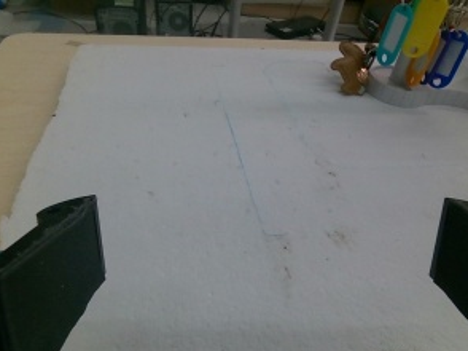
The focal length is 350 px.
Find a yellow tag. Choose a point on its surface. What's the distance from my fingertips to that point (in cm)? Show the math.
Where the fingertips would meet: pixel (262, 214), depth ~ 11.4 cm
Yellow tag: pixel (430, 19), depth ~ 27.5 cm
Forward = object depth - fingertip depth = 27.5 - 11.4 = 16.1 cm
Right of the fingertips ~ 14.9 cm
Down from the fingertips ~ -14.5 cm
Total distance = sqrt(forward**2 + right**2 + down**2) = sqrt(16.1**2 + 14.9**2 + (-14.5)**2) = 26.3 cm
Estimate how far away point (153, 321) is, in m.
0.154
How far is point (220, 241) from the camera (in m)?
0.189
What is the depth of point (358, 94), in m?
0.328
